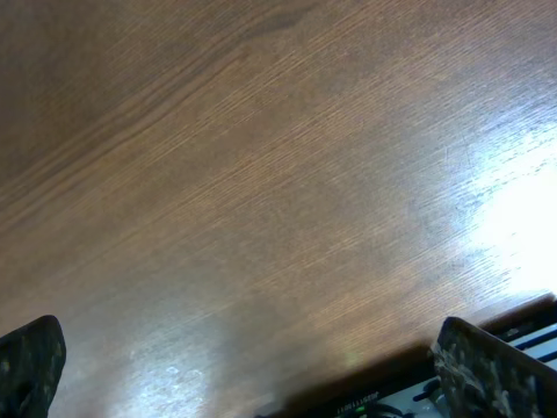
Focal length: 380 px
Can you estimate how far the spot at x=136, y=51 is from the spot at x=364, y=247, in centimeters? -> I get 25.4 centimeters.
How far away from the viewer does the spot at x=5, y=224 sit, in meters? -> I'd say 0.351 meters.
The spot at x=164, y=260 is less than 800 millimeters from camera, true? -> Yes.
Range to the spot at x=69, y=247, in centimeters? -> Around 35.5 centimeters.
